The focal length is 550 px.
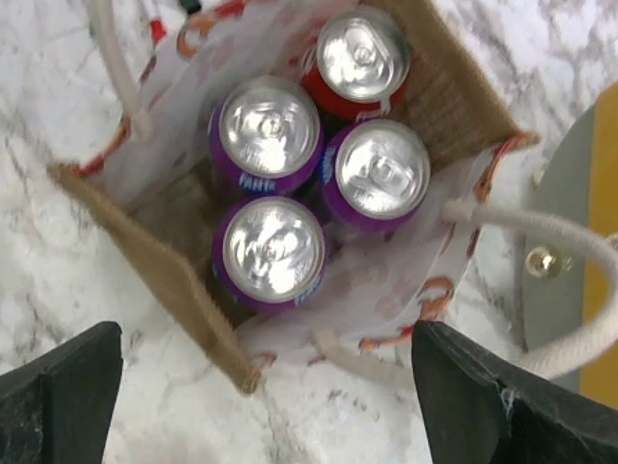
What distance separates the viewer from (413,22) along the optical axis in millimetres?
301

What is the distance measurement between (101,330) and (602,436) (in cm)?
10.9

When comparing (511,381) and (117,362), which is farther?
(117,362)

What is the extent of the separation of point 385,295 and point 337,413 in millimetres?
124

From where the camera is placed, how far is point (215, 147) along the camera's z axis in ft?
0.982

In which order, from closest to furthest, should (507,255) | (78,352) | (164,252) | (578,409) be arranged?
(578,409), (78,352), (164,252), (507,255)

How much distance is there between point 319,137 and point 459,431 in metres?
0.215

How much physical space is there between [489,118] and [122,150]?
18.7cm

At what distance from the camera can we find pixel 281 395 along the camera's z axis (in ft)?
1.285

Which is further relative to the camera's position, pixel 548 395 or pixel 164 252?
pixel 164 252

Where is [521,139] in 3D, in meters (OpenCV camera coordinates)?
(0.106, -0.046, 0.279)

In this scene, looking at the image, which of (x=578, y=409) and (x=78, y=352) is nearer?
(x=578, y=409)

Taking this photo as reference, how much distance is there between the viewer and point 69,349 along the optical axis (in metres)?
0.115

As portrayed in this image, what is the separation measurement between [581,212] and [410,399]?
0.179 m

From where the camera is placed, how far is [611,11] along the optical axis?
0.486 meters

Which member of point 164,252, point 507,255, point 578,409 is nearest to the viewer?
point 578,409

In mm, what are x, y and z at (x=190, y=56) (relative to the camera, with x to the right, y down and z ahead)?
(-59, -87, 274)

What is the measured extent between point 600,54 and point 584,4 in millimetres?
45

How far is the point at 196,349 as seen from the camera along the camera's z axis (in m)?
0.385

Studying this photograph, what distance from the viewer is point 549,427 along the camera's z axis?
7.6 centimetres

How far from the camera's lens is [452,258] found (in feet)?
0.951

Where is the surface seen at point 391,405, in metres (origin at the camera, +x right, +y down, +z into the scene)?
(0.062, 0.130, 0.406)

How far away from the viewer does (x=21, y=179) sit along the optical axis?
37.8 centimetres
